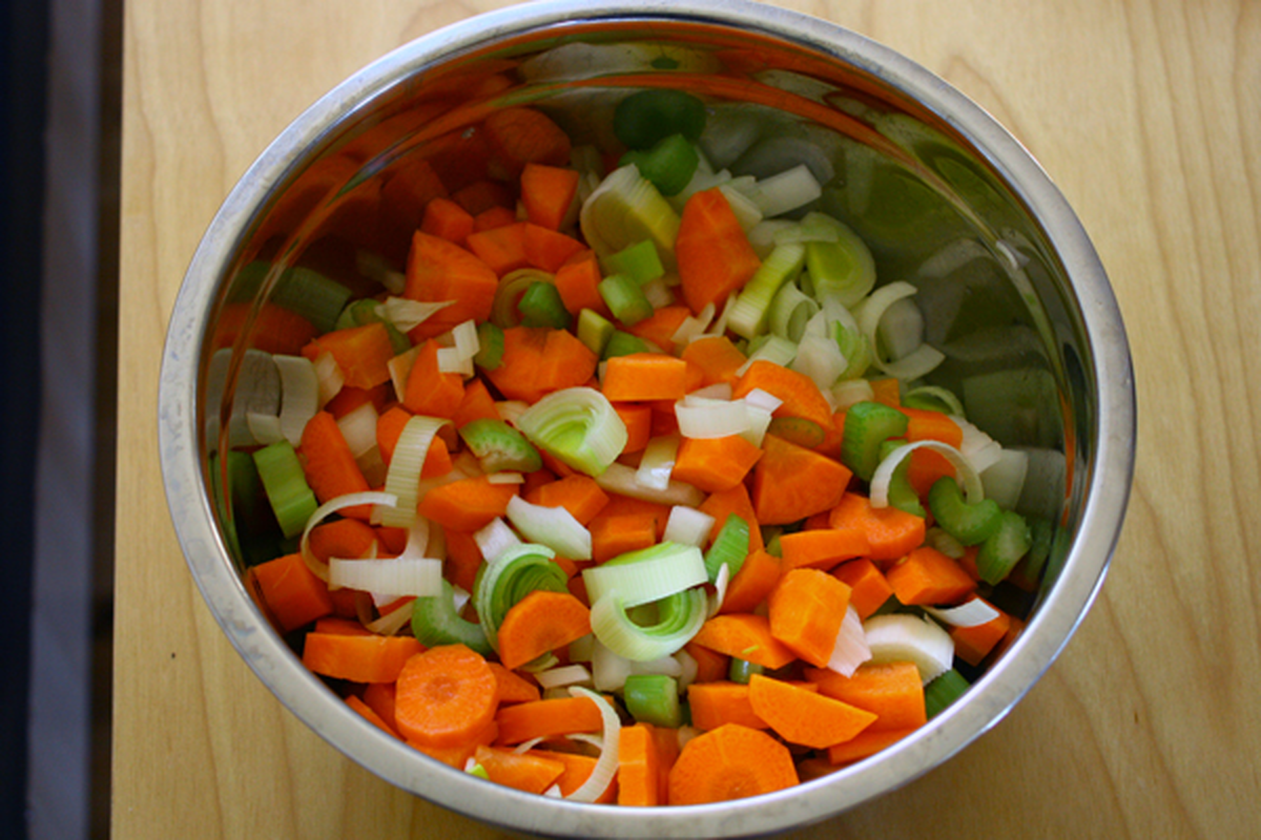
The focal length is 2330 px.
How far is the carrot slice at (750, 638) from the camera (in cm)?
60.3
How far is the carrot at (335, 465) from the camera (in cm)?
61.7
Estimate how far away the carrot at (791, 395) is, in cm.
62.7
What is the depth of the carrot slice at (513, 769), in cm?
58.5
